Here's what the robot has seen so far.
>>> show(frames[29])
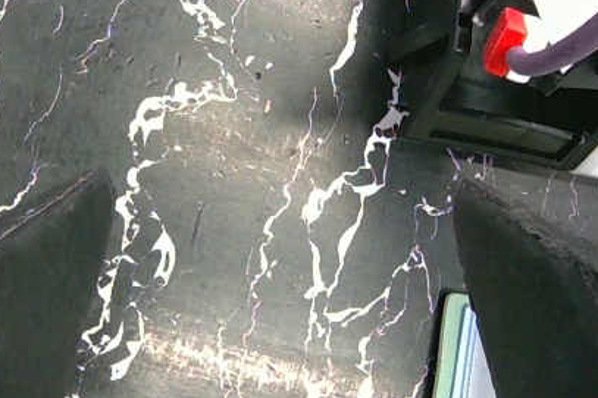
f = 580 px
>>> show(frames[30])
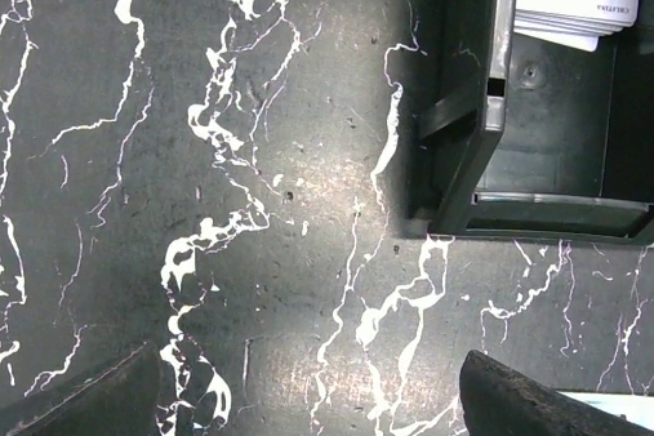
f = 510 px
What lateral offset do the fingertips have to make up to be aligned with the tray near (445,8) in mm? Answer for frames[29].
right 86 mm
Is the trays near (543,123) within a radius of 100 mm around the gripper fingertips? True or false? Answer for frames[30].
false
